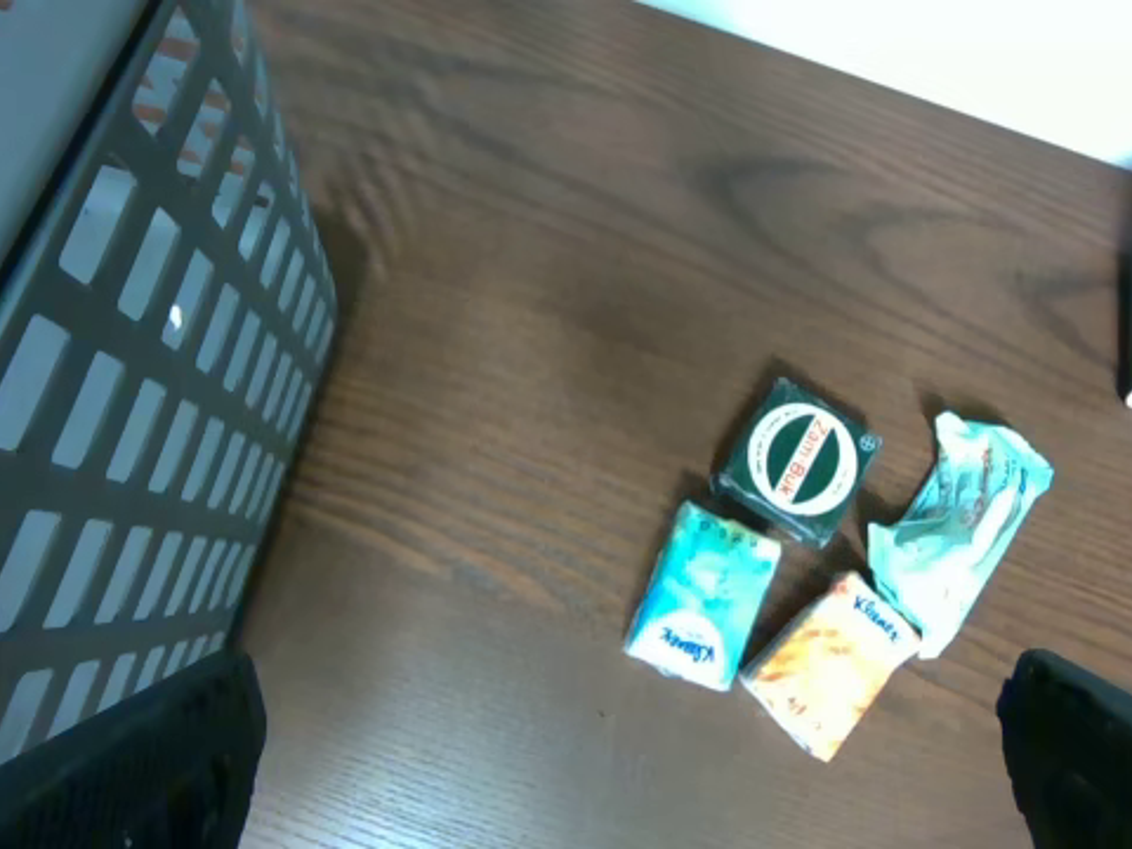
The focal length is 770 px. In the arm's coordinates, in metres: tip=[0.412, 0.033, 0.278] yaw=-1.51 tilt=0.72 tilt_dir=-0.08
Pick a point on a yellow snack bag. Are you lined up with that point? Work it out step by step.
Yellow snack bag: pixel (821, 670)
Spot straight below the gripper: (548, 645)
Offset right in the image ≈ 0.125 m
Offset up in the image ≈ -0.010 m
Image right, in the arm's axes = (cos(yaw), sin(yaw)) = (cos(-1.51), sin(-1.51)) = (0.061, -0.998)
Image up, in the arm's axes = (-sin(yaw), cos(yaw)) = (0.998, 0.061)
Move = offset right × image right + offset up × image up = 0.125 × (0.061, -0.998) + (-0.010) × (0.998, 0.061) = (-0.002, -0.125) m
Target = tip + move = (0.412, 0.033) + (-0.002, -0.125) = (0.410, -0.092) m
Length of the move = √((-0.002)² + (-0.125)²) = 0.125 m
Lined up (within 0.02 m)? 0.125 ≥ 0.02, so no
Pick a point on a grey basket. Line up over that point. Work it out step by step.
Grey basket: pixel (104, 295)
Spot straight below the gripper: (548, 645)
Offset right in the image ≈ -0.105 m
Offset up in the image ≈ 0.075 m
Image right, in the arm's axes = (cos(yaw), sin(yaw)) = (cos(-1.51), sin(-1.51)) = (0.061, -0.998)
Image up, in the arm's axes = (-sin(yaw), cos(yaw)) = (0.998, 0.061)
Move = offset right × image right + offset up × image up = -0.105 × (0.061, -0.998) + 0.075 × (0.998, 0.061) = (0.068, 0.109) m
Target = tip + move = (0.412, 0.033) + (0.068, 0.109) = (0.480, 0.142) m
Length of the move = √(0.068² + 0.109²) = 0.128 m
Lined up before the move (within 0.02 m)? 0.128 ≥ 0.02, so no
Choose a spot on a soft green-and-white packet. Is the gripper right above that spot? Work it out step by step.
Soft green-and-white packet: pixel (932, 555)
Spot straight below the gripper: (548, 645)
Offset right in the image ≈ 0.178 m
Offset up in the image ≈ 0.043 m
Image right, in the arm's axes = (cos(yaw), sin(yaw)) = (cos(-1.51), sin(-1.51)) = (0.061, -0.998)
Image up, in the arm's axes = (-sin(yaw), cos(yaw)) = (0.998, 0.061)
Move = offset right × image right + offset up × image up = 0.178 × (0.061, -0.998) + 0.043 × (0.998, 0.061) = (0.054, -0.175) m
Target = tip + move = (0.412, 0.033) + (0.054, -0.175) = (0.466, -0.142) m
Length of the move = √(0.054² + (-0.175)²) = 0.183 m
Lined up (within 0.02 m)? 0.183 ≥ 0.02, so no
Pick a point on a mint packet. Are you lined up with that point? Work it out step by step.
Mint packet: pixel (718, 562)
Spot straight below the gripper: (548, 645)
Offset right in the image ≈ 0.076 m
Offset up in the image ≈ 0.038 m
Image right, in the arm's axes = (cos(yaw), sin(yaw)) = (cos(-1.51), sin(-1.51)) = (0.061, -0.998)
Image up, in the arm's axes = (-sin(yaw), cos(yaw)) = (0.998, 0.061)
Move = offset right × image right + offset up × image up = 0.076 × (0.061, -0.998) + 0.038 × (0.998, 0.061) = (0.043, -0.074) m
Target = tip + move = (0.412, 0.033) + (0.043, -0.074) = (0.455, -0.041) m
Length of the move = √(0.043² + (-0.074)²) = 0.086 m
Lined up (within 0.02 m)? 0.086 ≥ 0.02, so no
